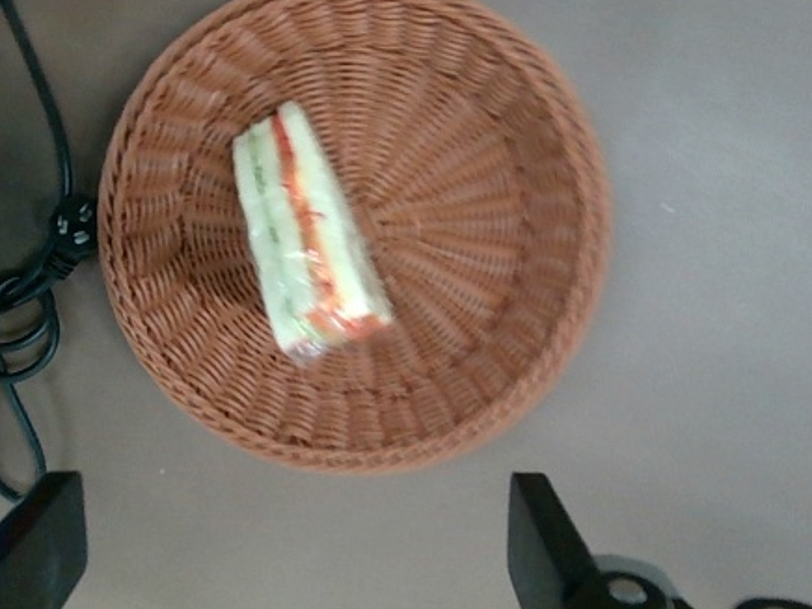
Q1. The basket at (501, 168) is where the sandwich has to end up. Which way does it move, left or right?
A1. right

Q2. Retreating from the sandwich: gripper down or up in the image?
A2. down

